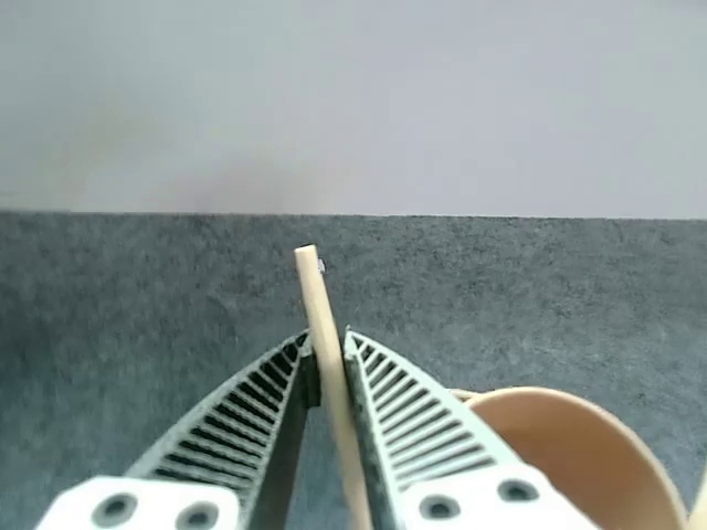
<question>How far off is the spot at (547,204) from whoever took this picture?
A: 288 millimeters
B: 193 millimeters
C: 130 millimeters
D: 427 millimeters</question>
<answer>D</answer>
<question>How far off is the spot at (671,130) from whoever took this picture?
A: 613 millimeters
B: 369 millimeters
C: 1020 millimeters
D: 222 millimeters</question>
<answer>B</answer>
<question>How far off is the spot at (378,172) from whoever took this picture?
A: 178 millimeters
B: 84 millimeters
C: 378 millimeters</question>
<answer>C</answer>
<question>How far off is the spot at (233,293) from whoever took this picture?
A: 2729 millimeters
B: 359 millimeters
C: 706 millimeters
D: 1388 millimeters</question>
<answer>B</answer>
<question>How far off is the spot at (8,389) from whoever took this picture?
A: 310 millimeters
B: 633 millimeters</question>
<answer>A</answer>
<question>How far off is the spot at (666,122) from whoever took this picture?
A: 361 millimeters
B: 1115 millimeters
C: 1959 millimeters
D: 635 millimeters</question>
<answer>A</answer>
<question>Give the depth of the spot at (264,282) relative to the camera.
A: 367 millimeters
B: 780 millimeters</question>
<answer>A</answer>
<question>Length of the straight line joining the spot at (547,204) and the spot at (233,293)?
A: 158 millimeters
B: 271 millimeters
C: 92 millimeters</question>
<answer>B</answer>
